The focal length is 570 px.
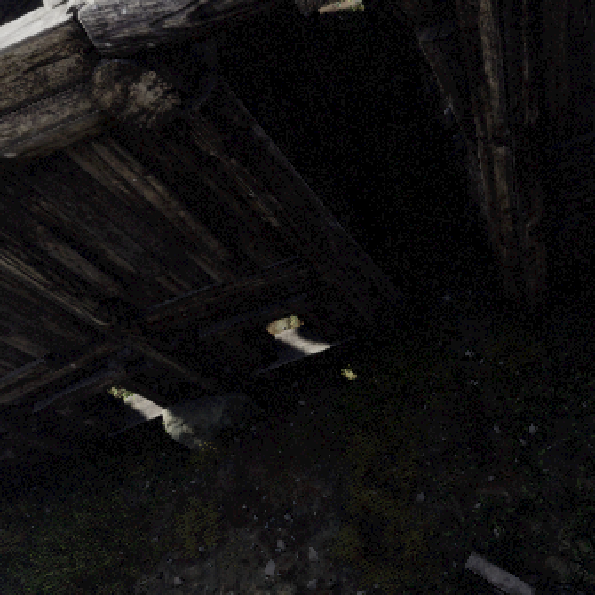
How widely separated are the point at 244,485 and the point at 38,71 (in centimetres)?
509

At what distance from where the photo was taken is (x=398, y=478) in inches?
249

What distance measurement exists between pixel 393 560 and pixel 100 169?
4.80 meters

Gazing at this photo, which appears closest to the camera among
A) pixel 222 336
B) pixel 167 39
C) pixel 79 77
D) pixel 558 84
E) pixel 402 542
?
pixel 167 39

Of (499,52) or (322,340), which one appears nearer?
(499,52)

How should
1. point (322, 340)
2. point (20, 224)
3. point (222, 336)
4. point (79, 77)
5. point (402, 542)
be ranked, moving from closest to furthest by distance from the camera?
point (79, 77) → point (20, 224) → point (402, 542) → point (222, 336) → point (322, 340)

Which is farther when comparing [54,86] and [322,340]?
[322,340]

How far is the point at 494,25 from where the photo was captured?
3928 mm

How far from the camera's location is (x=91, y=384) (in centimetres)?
731

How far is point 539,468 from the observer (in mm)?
5924

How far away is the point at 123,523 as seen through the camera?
725 centimetres

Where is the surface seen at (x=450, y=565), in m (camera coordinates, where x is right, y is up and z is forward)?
(1.59, -2.74, 5.78)

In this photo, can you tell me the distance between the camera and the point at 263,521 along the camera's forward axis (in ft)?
22.6

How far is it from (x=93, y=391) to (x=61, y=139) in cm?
377

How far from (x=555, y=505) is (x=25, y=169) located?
231 inches

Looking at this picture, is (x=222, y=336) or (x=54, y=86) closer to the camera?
(x=54, y=86)

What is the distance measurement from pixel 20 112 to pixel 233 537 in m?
5.04

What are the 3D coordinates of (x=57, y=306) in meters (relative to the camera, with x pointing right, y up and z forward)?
(-2.47, -0.08, 6.30)

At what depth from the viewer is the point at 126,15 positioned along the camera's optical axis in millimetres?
3868

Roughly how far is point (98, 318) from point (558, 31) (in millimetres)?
5187

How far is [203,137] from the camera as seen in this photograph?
15.2 feet

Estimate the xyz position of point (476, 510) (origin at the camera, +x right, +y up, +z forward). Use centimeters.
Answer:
(192, -224, 590)

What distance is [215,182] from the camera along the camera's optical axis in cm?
515
